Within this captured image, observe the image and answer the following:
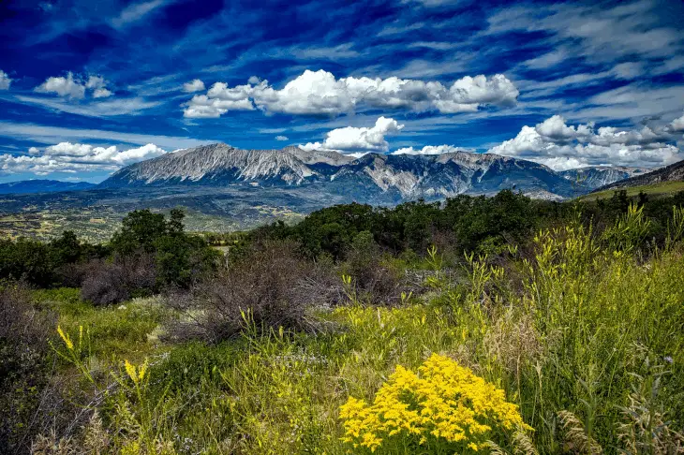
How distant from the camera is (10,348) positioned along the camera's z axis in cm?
577

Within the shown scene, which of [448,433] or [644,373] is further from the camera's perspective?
[644,373]

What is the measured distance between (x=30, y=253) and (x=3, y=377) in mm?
29161

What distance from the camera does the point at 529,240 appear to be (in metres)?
15.6

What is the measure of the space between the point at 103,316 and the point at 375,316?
451 inches

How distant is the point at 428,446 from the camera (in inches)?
88.7

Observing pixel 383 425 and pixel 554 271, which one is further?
pixel 554 271

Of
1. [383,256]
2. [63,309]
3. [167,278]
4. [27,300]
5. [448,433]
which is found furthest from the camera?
[383,256]

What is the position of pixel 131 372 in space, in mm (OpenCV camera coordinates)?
(-1296, 892, 2158)

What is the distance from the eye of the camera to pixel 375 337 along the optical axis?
4309mm

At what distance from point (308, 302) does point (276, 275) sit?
1.28m

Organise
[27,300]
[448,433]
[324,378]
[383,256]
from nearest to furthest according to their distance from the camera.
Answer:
1. [448,433]
2. [324,378]
3. [27,300]
4. [383,256]

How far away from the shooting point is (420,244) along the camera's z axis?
122 feet

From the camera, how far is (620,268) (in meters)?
3.72

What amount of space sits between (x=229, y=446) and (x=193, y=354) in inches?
112

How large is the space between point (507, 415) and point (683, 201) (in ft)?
147

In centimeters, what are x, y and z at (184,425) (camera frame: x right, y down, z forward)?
(-209, 263, 464)

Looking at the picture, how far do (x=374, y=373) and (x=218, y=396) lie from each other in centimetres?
229

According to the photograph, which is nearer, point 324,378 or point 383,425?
point 383,425

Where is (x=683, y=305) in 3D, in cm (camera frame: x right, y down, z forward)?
(354, 81, 362)

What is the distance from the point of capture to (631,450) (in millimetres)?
2053

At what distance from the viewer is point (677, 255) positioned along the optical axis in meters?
4.74

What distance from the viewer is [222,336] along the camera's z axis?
26.6ft
